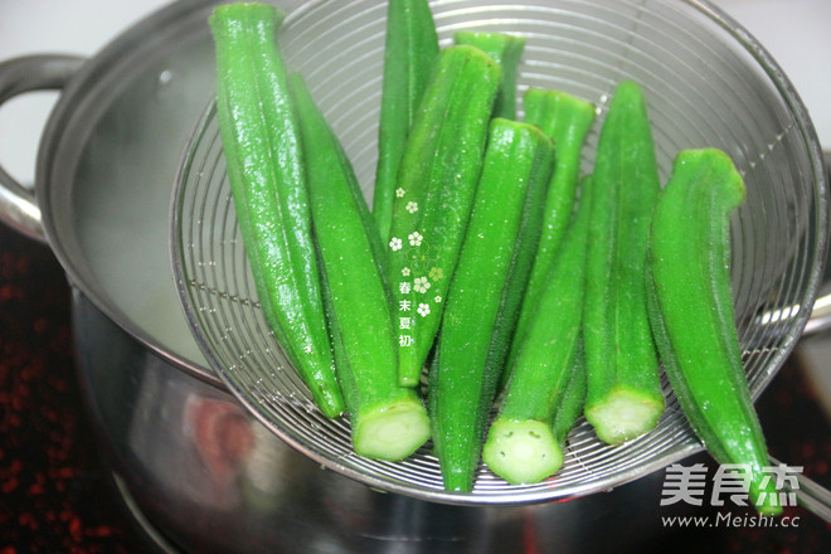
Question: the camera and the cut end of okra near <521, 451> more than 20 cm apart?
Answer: Yes.

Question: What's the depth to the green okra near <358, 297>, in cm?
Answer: About 31.6 cm.

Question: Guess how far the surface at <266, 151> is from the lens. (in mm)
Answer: About 333 mm.

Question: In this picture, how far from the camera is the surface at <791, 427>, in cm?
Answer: About 38.2 cm.

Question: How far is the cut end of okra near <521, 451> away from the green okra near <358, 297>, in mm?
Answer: About 60 mm.

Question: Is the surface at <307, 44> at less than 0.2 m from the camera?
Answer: No.

